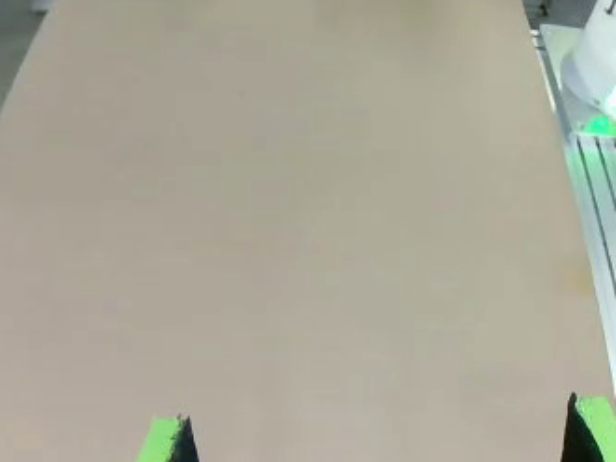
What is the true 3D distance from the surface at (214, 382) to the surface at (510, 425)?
~23.8 cm
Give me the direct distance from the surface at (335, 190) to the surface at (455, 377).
They're about 20.9 cm apart.
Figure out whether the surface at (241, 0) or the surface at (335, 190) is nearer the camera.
The surface at (335, 190) is closer to the camera.
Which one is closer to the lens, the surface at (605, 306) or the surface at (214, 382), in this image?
The surface at (214, 382) is nearer.
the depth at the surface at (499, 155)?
The depth is 67.3 cm.
